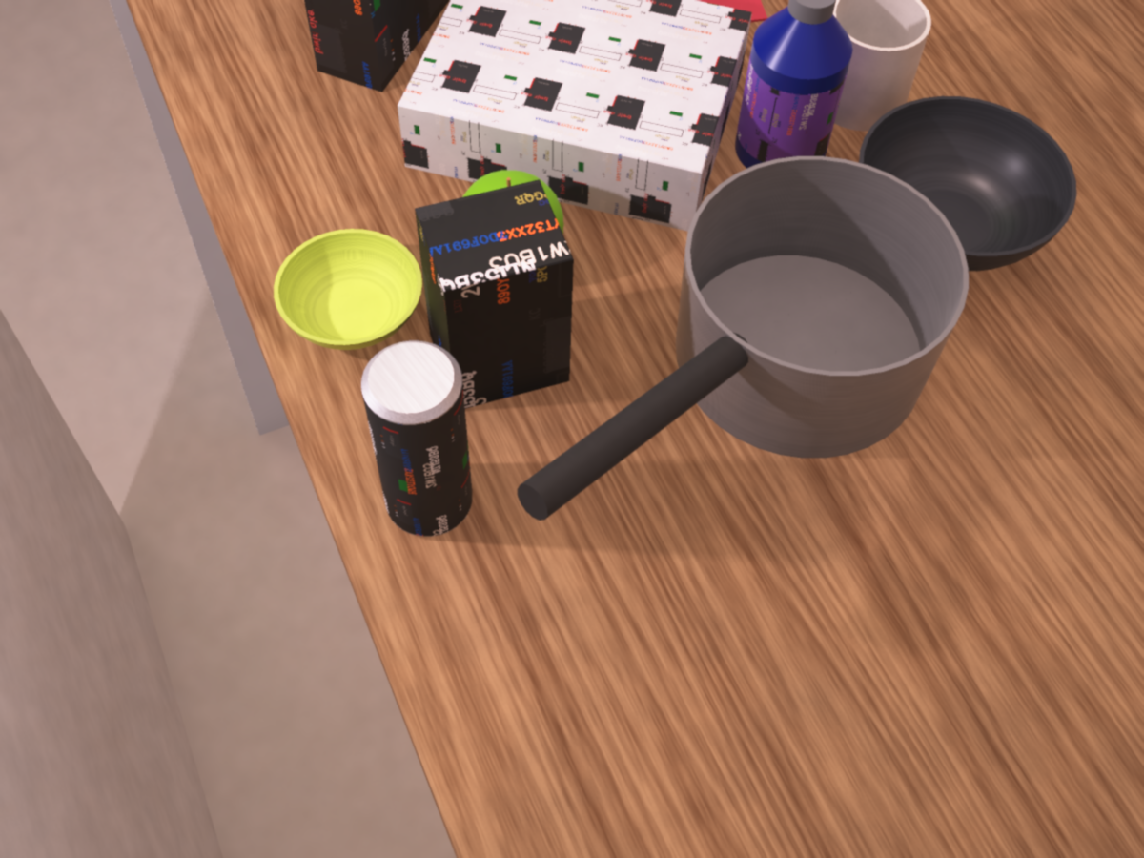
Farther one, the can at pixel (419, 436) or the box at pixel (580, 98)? The box
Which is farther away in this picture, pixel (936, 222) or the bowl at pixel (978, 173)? The bowl at pixel (978, 173)
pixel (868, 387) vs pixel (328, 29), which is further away Pixel (328, 29)
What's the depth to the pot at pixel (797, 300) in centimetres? 88 centimetres
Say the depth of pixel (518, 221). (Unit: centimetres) 75 centimetres
